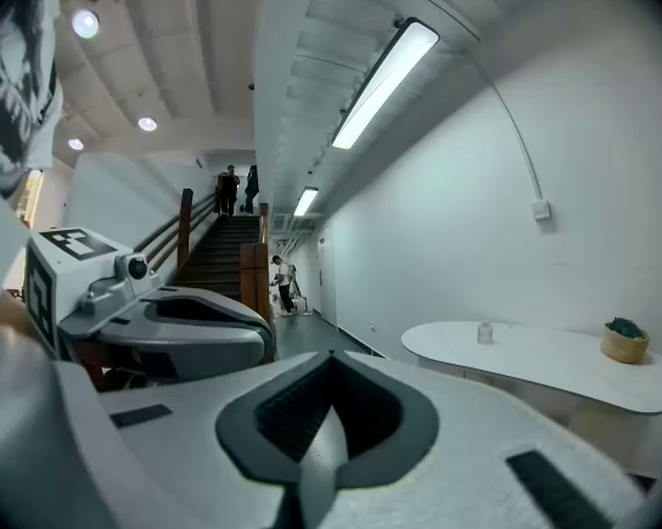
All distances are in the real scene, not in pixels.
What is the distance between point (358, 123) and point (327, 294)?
322.4cm

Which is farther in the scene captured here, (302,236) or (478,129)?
(302,236)

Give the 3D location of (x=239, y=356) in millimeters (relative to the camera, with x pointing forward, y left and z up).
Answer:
(89, 50, -51)

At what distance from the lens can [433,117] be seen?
1146 millimetres

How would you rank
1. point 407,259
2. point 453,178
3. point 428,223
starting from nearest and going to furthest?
point 453,178, point 428,223, point 407,259

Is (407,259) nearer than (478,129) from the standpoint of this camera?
No

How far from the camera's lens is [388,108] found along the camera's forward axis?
145.3cm

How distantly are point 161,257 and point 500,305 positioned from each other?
369.0 cm

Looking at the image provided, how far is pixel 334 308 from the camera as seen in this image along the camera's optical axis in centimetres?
356.7

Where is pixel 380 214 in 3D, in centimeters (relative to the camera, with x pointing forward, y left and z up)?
(204.3, -57.1, 57.9)

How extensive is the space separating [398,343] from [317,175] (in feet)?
8.733

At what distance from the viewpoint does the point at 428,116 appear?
1189 millimetres

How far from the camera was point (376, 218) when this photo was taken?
2118 mm

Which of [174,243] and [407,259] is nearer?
[407,259]

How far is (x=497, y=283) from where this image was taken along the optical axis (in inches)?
33.92

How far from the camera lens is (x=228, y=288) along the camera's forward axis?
2665mm

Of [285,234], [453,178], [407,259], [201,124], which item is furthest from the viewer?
[285,234]

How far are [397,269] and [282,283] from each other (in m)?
3.458

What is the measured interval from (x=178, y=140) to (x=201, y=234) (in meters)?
2.429

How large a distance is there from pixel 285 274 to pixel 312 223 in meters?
1.499

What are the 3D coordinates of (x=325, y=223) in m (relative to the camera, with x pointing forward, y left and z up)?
(4.027, 0.122, 0.925)

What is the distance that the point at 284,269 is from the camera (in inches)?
183.89

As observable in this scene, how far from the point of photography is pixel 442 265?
1265mm
